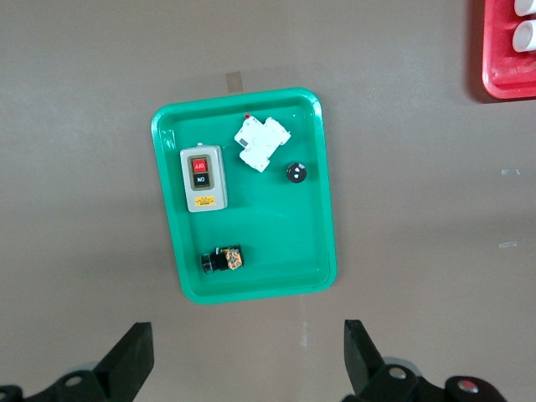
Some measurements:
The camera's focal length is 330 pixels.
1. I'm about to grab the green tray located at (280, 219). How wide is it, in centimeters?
26.0
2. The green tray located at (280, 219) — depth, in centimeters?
55.4
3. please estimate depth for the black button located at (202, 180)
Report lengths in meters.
0.489
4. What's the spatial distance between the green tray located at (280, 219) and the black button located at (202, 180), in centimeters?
14.9
